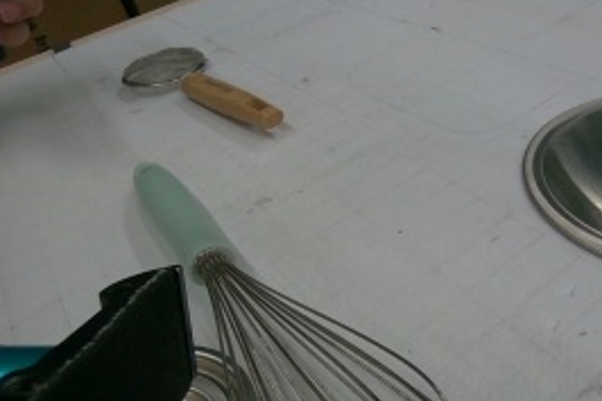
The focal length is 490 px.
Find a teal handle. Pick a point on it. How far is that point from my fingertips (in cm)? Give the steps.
Where the fingertips would meet: at (410, 290), depth ≈ 11.2 cm
Teal handle: at (175, 211), depth ≈ 24.9 cm
Forward = object depth − fingertip depth = 24.9 − 11.2 = 13.7 cm
Right of the fingertips ≈ -10.8 cm
Down from the fingertips ≈ -3.2 cm
Distance = √(forward² + right² + down²) = √(13.7² + (-10.8)² + (-3.2)²) = 17.7 cm
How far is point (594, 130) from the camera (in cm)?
26.3
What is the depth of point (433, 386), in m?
0.176
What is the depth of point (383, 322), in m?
0.200
